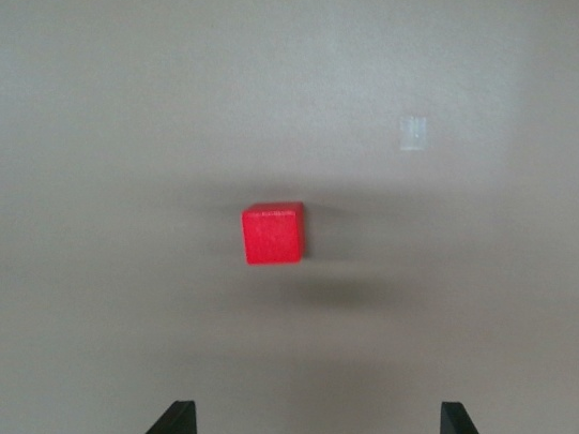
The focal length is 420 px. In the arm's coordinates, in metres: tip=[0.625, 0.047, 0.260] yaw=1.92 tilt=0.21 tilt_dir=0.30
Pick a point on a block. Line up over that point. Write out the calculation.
Block: at (272, 225)
Spot straight below the gripper: (337, 238)
Gap right in the picture ≈ -0.055 m
Gap up in the picture ≈ 0.027 m
Picture right, in the arm's axes = (cos(yaw), sin(yaw)) = (cos(1.92), sin(1.92)) = (-0.342, 0.940)
Picture up, in the arm's axes = (-sin(yaw), cos(yaw)) = (-0.940, -0.342)
Move = gap right · picture right + gap up · picture up = -0.055 · (-0.342, 0.940) + 0.027 · (-0.940, -0.342) = (-0.007, -0.061) m
New position = tip + move = (0.625, 0.047) + (-0.007, -0.061) = (0.618, -0.014) m
Length of the move = √((-0.007)² + (-0.061)²) = 0.061 m
Lined up before the move (within 0.02 m)? 0.061 ≥ 0.02, so no
